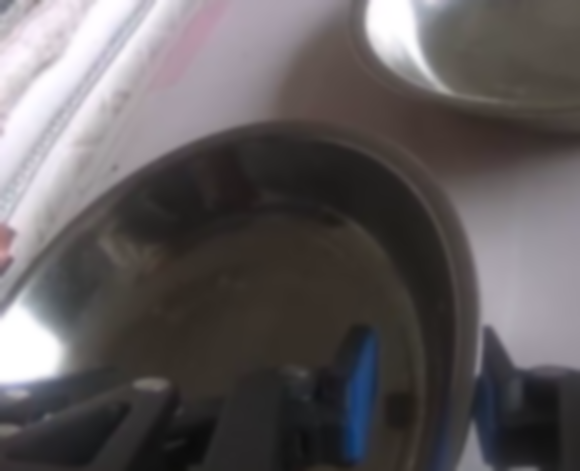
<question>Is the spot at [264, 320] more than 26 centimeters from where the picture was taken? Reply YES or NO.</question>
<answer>NO</answer>
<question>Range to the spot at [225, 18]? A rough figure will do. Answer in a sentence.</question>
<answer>The spot at [225, 18] is at a depth of 40 centimeters.</answer>
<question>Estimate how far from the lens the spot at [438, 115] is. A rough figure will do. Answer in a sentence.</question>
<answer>From the viewpoint of this photo, the spot at [438, 115] is 24 centimeters away.</answer>
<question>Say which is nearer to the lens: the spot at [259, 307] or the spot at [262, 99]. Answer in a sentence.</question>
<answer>For the spot at [259, 307] versus the spot at [262, 99], closer to the camera is the spot at [259, 307].</answer>
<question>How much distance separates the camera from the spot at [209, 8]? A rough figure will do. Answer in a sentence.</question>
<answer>Looking through the camera, the spot at [209, 8] is about 43 centimeters away.</answer>
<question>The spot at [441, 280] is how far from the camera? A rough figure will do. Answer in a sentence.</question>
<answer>By my estimate, the spot at [441, 280] is 14 centimeters from the camera.</answer>
